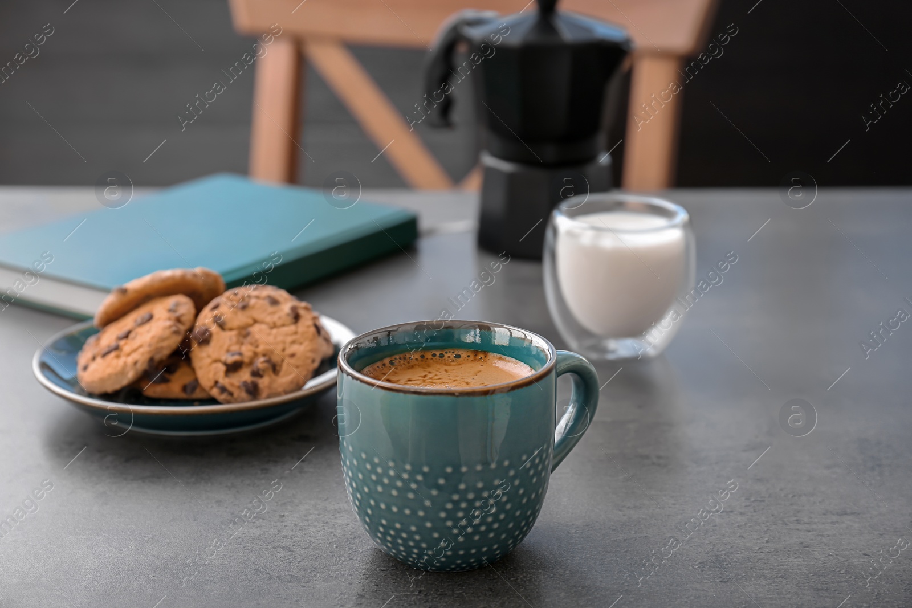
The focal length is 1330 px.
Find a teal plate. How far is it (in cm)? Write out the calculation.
Pixel: (163, 410)
Opposite edges: (43, 386), (333, 386)
Span in the image = 333 - 43 = 290 px
Real span ~ 12.8 cm
Depth = focal length * real span / span in the image = 1330 * 12.8 / 290 = 58.7 cm
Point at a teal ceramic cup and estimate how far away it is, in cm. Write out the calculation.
Pixel: (455, 443)
Opposite edges: (358, 518), (575, 354)
Span in the image = sqrt((575 - 358)**2 + (518 - 354)**2) = 272 px
Real span ~ 9.9 cm
Depth = focal length * real span / span in the image = 1330 * 9.9 / 272 = 48.4 cm
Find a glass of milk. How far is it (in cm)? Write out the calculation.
Pixel: (618, 273)
Opposite edges: (609, 358), (627, 194)
Span in the image = sqrt((627 - 609)**2 + (358 - 194)**2) = 165 px
Real span ~ 8.9 cm
Depth = focal length * real span / span in the image = 1330 * 8.9 / 165 = 71.7 cm
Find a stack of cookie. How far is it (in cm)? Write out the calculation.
Pixel: (203, 339)
Opposite edges: (89, 339), (330, 341)
Span in the image = sqrt((330 - 89)**2 + (341 - 339)**2) = 241 px
Real span ~ 10.8 cm
Depth = focal length * real span / span in the image = 1330 * 10.8 / 241 = 59.6 cm
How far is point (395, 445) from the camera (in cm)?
48.0
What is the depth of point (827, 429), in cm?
61.1
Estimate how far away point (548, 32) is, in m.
0.83
